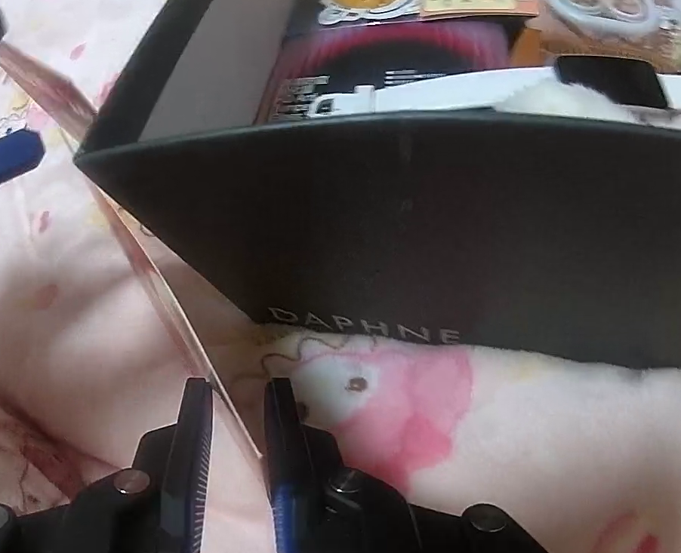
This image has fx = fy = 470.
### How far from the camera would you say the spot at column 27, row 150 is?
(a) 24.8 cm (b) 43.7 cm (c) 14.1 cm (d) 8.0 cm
(c)

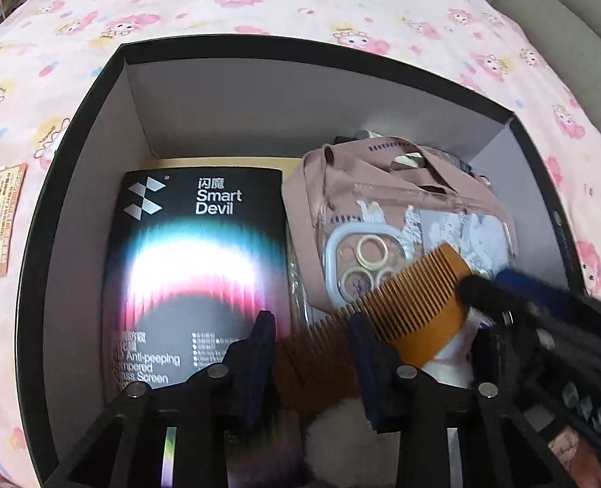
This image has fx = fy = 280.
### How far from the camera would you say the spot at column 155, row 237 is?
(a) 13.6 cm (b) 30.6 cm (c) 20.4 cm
(a)

